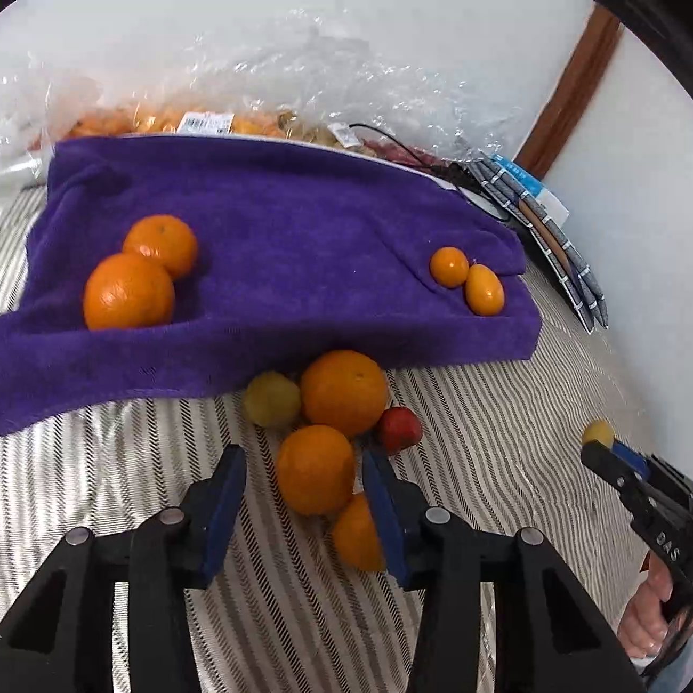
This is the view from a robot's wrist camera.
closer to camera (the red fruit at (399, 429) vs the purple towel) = red fruit
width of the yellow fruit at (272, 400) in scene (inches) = 1
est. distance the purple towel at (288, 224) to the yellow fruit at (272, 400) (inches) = 6
